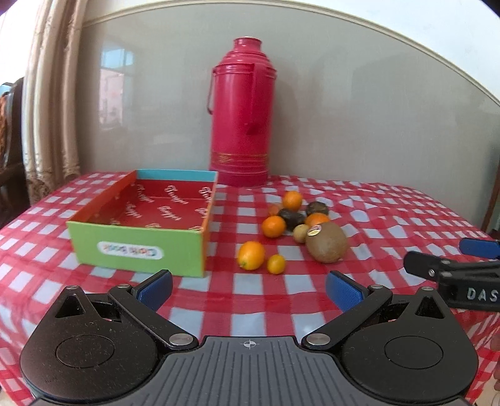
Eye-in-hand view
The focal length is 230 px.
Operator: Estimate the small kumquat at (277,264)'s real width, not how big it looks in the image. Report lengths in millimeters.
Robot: 22 millimeters
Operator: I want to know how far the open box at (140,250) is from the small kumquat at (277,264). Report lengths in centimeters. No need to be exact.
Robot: 15 centimeters
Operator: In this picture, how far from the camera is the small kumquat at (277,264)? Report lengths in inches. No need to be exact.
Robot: 10 inches
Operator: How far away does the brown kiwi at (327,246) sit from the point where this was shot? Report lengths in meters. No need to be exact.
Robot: 0.27 meters
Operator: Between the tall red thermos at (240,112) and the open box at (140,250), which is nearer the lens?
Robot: The open box
